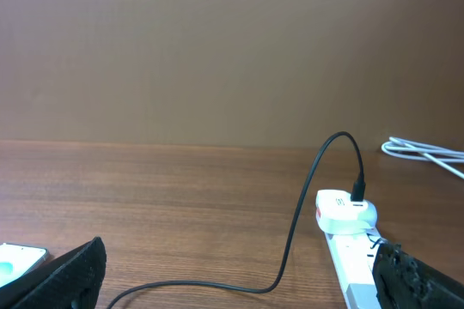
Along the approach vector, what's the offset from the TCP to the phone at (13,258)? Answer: Estimated 16.6 centimeters.
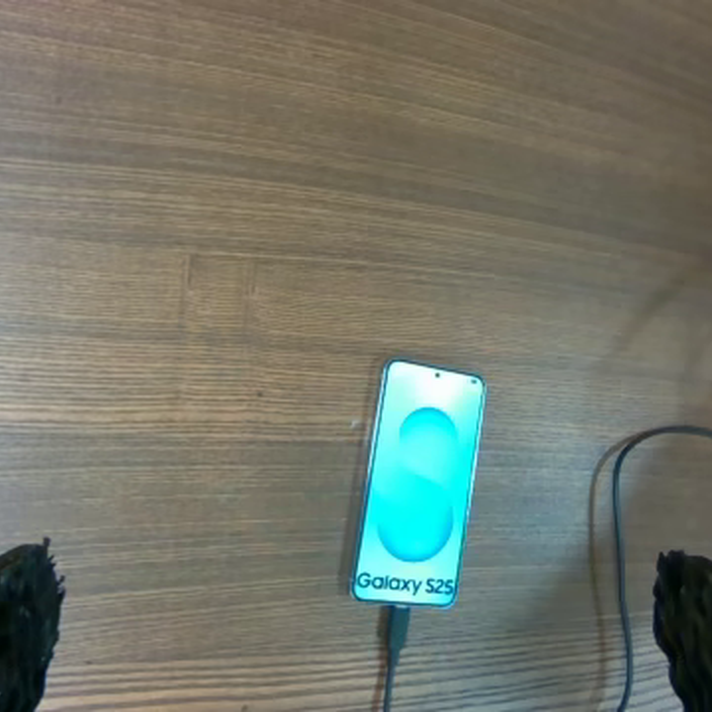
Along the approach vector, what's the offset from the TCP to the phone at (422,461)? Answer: Estimated 25.7 centimeters.
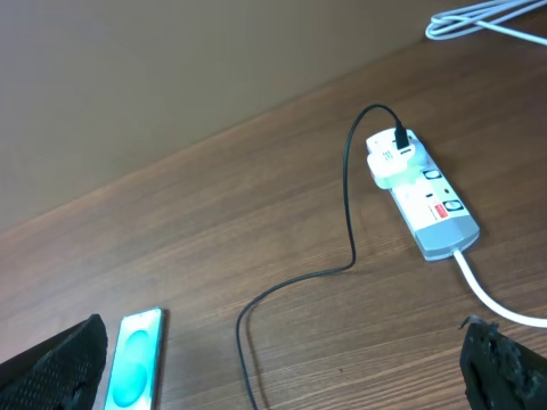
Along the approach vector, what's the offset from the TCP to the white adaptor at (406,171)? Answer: Estimated 35.4 centimeters.
